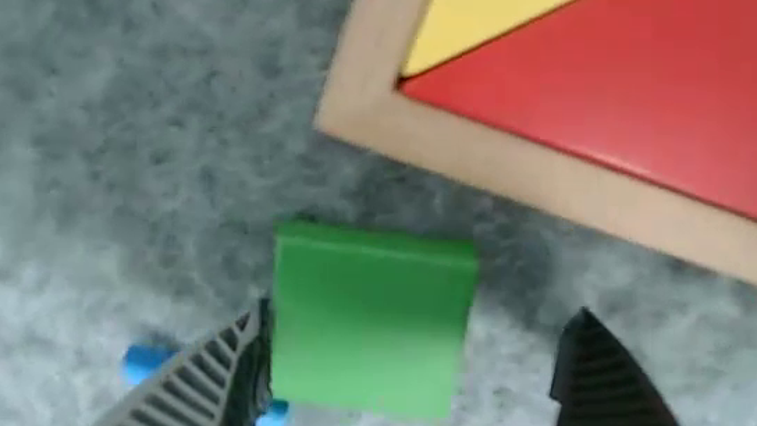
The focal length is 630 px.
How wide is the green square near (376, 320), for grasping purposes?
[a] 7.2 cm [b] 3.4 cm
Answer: [b] 3.4 cm
